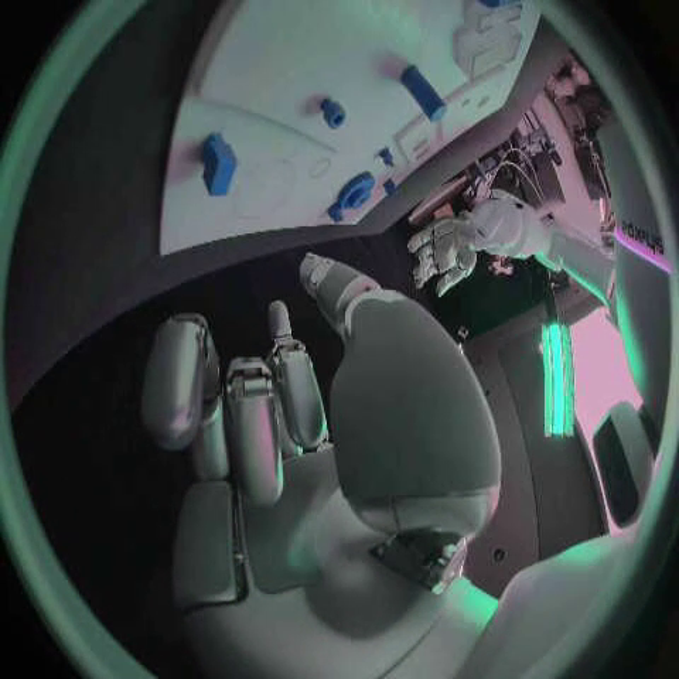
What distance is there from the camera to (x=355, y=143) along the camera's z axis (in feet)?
0.517

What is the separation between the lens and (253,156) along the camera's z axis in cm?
10.5

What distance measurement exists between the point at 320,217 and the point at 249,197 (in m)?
0.145

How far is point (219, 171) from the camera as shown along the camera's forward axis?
0.072 meters

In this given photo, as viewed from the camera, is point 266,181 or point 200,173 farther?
point 266,181

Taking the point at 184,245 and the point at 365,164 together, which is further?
the point at 365,164

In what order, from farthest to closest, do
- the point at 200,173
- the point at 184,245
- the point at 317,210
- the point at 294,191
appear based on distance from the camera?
the point at 317,210 > the point at 294,191 > the point at 184,245 > the point at 200,173

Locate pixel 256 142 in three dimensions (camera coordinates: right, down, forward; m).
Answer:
(-0.052, -0.107, 0.096)

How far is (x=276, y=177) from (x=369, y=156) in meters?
0.127

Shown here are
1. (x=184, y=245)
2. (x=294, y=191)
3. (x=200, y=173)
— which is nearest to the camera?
(x=200, y=173)

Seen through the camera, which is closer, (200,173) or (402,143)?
(200,173)

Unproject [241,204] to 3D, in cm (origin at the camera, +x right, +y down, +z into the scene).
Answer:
(-8.2, -9.6, 14.2)

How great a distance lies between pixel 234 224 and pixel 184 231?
0.052 meters

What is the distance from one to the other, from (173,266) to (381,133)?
0.802ft

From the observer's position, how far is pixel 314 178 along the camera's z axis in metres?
0.178

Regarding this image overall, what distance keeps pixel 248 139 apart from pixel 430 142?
0.270m

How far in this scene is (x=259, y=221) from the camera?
0.183 m

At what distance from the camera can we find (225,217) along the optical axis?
0.460 feet

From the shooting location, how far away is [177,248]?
122 millimetres

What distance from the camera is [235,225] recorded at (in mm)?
161

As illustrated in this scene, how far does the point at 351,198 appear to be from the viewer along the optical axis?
0.246 meters

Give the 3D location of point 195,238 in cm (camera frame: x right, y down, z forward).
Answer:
(-12.1, -7.1, 13.3)

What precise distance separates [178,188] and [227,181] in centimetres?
4.1
